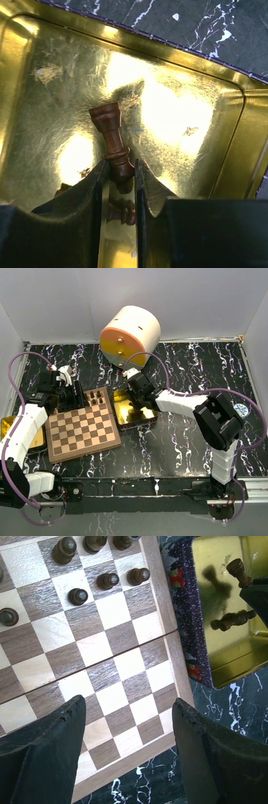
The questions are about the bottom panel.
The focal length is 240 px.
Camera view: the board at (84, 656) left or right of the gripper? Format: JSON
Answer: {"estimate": "left"}
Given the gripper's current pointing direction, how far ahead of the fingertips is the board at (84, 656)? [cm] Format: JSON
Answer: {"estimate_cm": 8.3}
